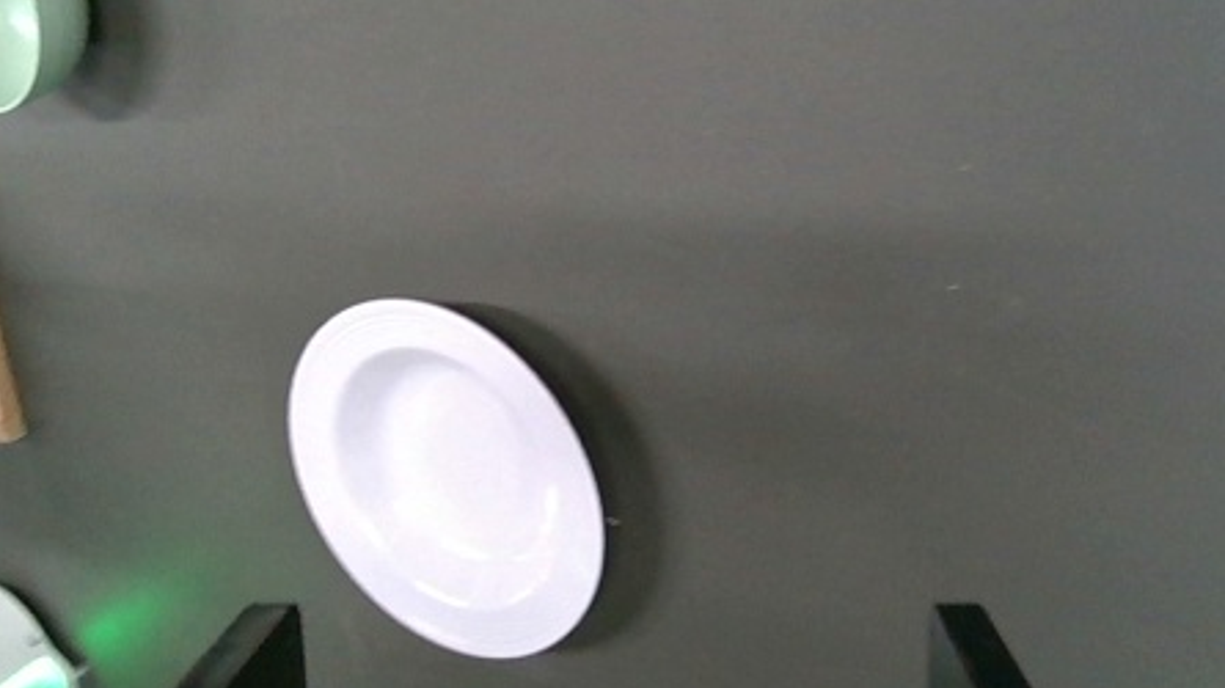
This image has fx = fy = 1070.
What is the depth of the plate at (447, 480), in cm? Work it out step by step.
Actual size: about 21.7 cm
Opposite edges: (359, 306), (533, 653)
Apparent size = sqrt((533 - 359)^2 + (653 - 306)^2) = 388 px
Depth = focal length * actual size / apparent size = 1070 * 21.7 / 388 = 59.8 cm
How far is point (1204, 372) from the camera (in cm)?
41.9
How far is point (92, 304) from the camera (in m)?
0.760
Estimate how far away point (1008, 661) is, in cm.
13.1
